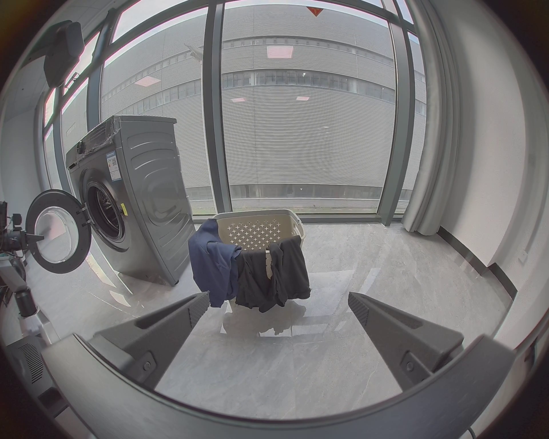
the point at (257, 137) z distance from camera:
1.033 m
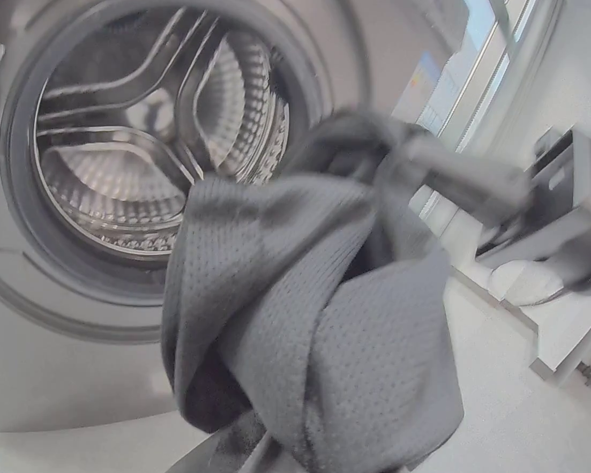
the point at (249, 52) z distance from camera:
0.468 m
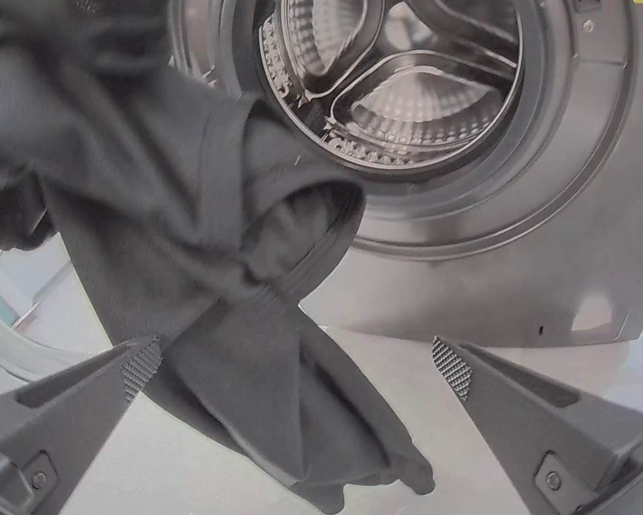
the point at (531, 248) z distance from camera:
0.276 m
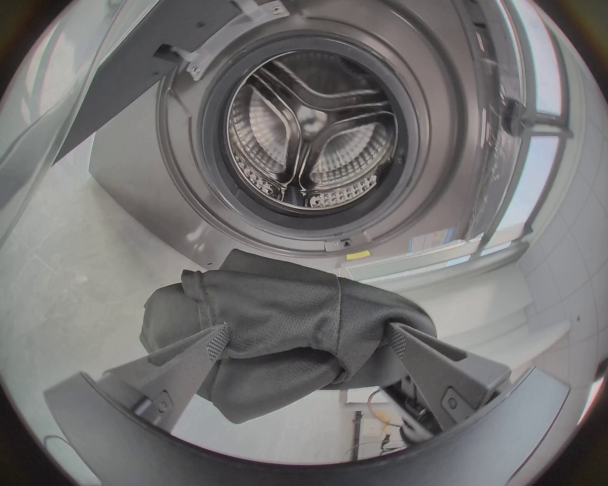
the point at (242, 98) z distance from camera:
0.336 m
